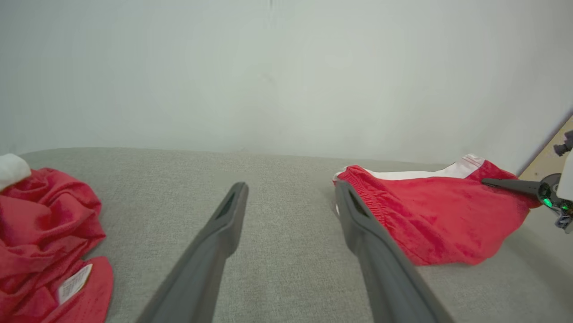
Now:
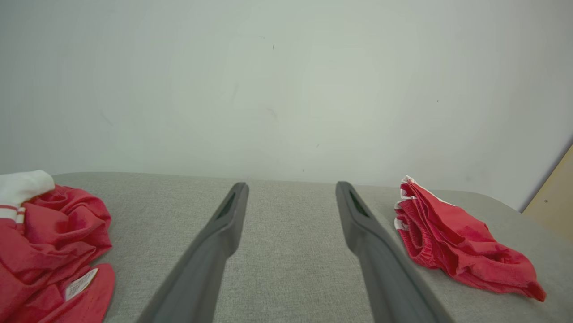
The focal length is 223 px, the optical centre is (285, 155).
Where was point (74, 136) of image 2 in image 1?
[52, 106]
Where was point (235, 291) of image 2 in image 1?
[246, 281]
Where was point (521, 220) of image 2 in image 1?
hidden
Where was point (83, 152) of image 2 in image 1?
[63, 124]
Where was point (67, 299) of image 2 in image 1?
[61, 302]
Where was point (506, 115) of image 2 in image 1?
[508, 89]
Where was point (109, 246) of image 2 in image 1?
[102, 235]
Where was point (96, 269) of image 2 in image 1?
[90, 265]
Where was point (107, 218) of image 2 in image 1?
[97, 204]
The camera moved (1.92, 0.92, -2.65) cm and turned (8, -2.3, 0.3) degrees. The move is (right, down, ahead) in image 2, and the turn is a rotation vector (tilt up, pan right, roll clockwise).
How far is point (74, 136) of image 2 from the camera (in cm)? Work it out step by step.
In image 1: (52, 106)
Lens distortion: too large to triangulate
Estimated depth ≈ 54.3 cm
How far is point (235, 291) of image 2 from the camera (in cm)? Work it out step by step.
In image 1: (246, 281)
Lens distortion: small
With the camera's turn undone = (246, 281) rotated by (-8, 2.3, -0.3) degrees = (253, 325)
Disparity in y = 325 - 291 = 34 px
Pixels from centre = 325 - 155 = 170 px
Depth = (focal length * move down - pixels from centre * move ahead) / disparity = (223 * 0.92 - 170 * (-2.65)) / 34 = (205.16 - (-450.5)) / 34 = 655.66 / 34 = 19.3 cm
